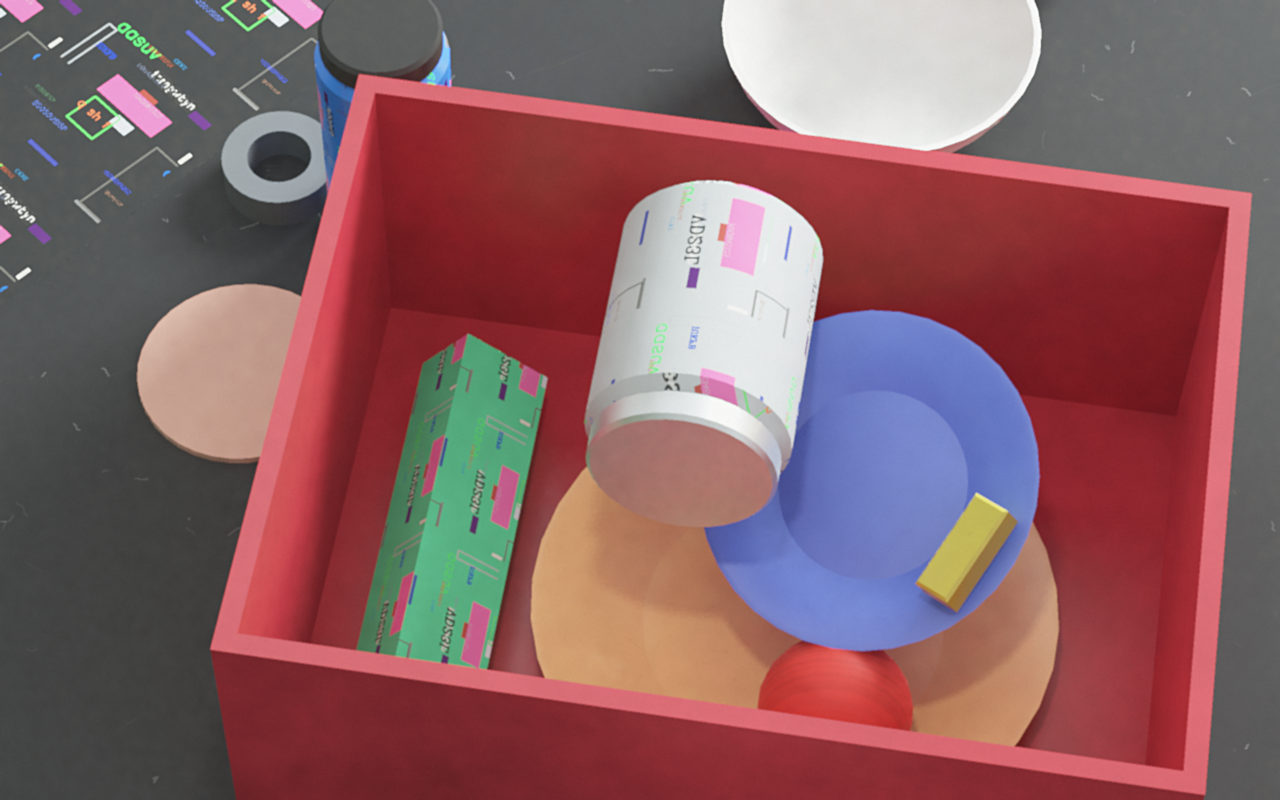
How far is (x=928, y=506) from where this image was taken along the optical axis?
1.56 metres

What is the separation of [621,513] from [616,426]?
0.18m

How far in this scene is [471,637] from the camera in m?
1.58

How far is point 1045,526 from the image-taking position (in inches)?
65.34

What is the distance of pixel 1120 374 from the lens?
1.67 metres

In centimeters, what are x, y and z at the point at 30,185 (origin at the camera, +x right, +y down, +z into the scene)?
(-44.6, -15.7, 259.7)

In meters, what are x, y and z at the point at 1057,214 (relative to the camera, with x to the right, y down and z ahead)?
(0.186, -0.083, 1.580)

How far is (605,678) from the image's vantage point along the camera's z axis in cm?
159.7

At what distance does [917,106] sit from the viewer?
5.892ft

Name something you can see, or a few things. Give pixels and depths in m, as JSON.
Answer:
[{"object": "bowl", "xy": [884, 66], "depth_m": 1.810}, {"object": "box", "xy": [454, 508], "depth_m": 1.601}]

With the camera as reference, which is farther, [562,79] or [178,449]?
[562,79]

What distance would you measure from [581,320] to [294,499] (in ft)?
0.77

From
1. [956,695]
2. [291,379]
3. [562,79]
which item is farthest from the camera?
[562,79]

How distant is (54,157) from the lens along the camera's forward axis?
261.2 centimetres

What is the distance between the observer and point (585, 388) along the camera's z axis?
1.70 metres

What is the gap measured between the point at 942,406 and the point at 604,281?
19.8cm

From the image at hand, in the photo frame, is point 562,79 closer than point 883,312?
No

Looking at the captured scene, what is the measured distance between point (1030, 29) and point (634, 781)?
500mm
